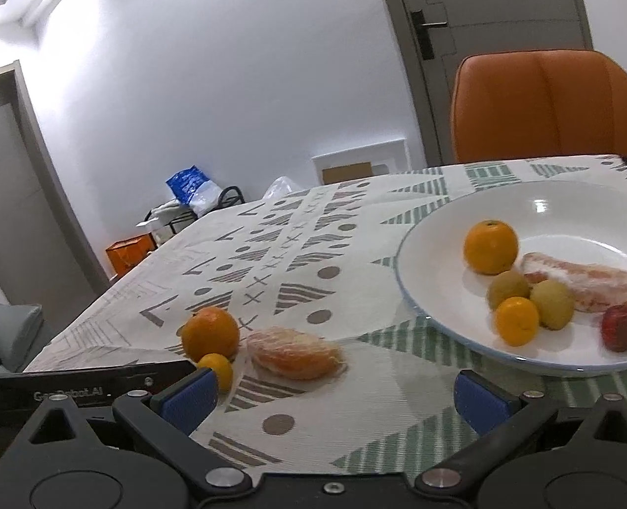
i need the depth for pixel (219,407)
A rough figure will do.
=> Close to 21 cm.
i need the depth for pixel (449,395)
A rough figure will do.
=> Close to 16 cm.
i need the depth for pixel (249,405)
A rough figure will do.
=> Close to 20 cm.
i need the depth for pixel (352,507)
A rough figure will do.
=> Close to 5 cm.
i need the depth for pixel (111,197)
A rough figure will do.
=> Close to 234 cm.
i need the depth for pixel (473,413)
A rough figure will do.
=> Close to 10 cm.
